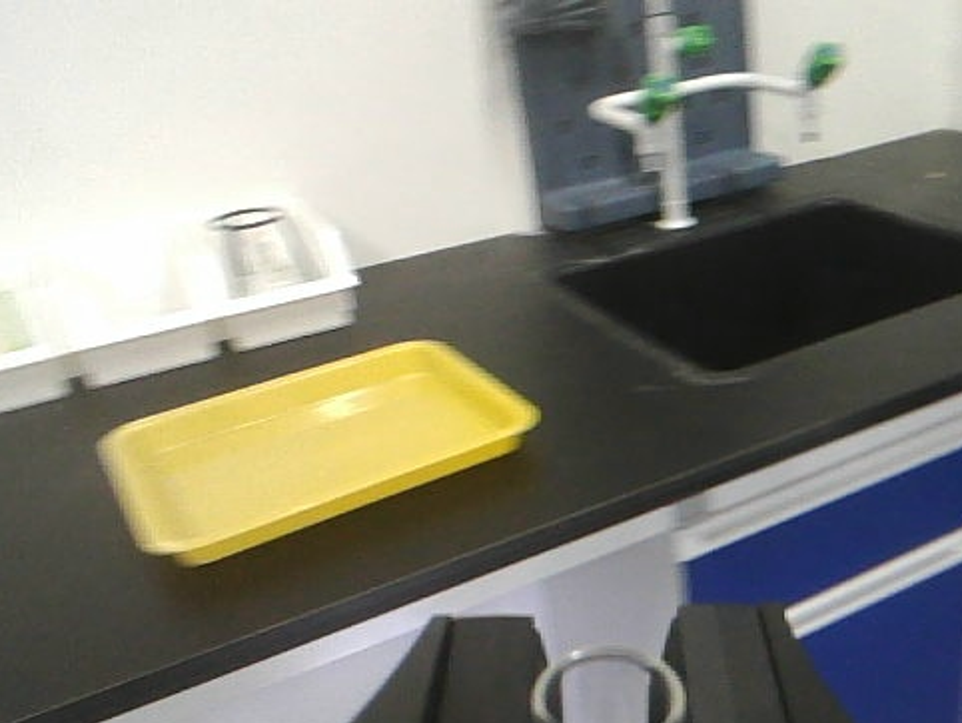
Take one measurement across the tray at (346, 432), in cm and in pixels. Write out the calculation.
Physical span ≈ 33.2 cm
Endpoints: (123, 507), (498, 382)
Apparent span = √((498 − 123)² + (507 − 382)²) = 395 px
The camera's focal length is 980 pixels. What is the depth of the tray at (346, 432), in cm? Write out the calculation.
Depth = focal length × physical span / apparent span = 980 × 33.2 / 395 = 82.4 cm
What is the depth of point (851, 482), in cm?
95.3
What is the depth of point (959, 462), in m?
1.028
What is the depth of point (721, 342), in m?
1.474
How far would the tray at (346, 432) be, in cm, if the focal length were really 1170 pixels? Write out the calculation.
Depth = focal length × physical span / apparent span = 1170 × 33.2 / 395 = 98.3 cm
